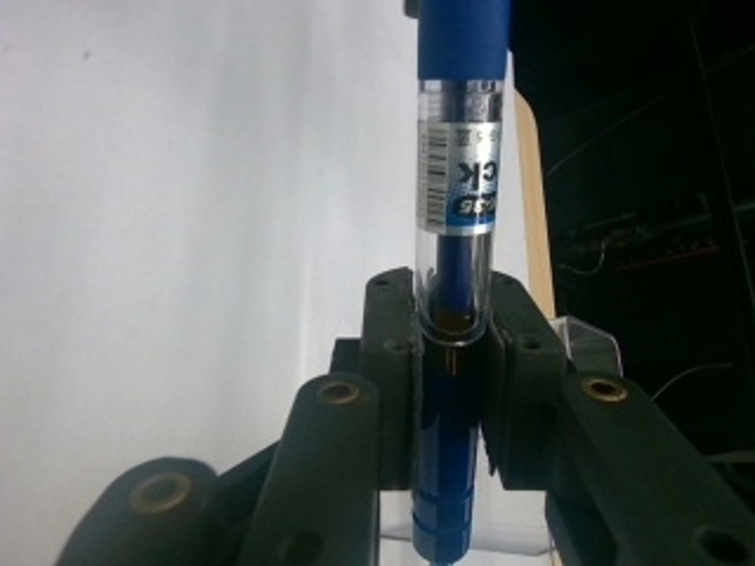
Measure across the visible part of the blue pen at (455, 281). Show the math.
Physical size ≈ 1.3 cm
Opposite edges: (416, 281), (489, 282)
Apparent size = √((489 − 416)² + (282 − 281)²) = 73 px
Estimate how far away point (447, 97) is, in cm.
8.0
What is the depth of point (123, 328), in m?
0.17
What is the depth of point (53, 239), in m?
0.15
